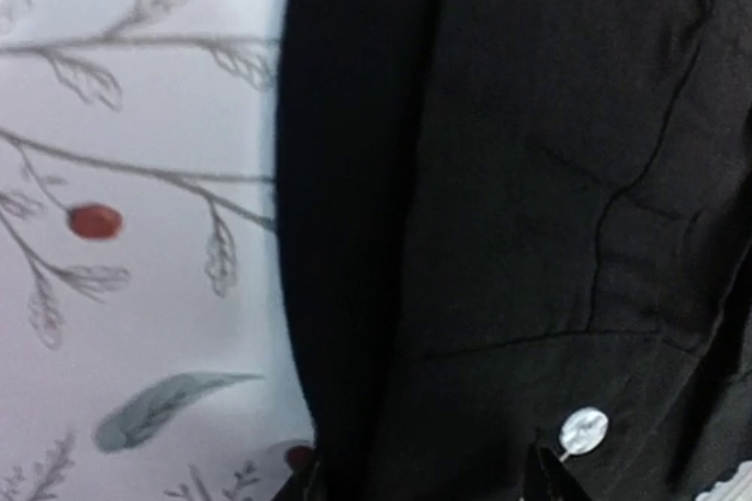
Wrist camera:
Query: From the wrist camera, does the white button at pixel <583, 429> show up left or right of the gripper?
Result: The white button at pixel <583, 429>? right.
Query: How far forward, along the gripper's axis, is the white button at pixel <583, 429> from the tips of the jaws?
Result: Roughly 10 mm.
